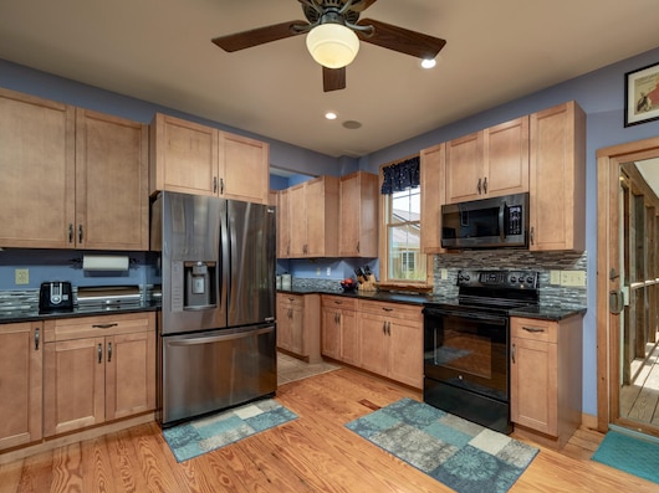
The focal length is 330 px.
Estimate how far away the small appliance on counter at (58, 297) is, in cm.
251.4
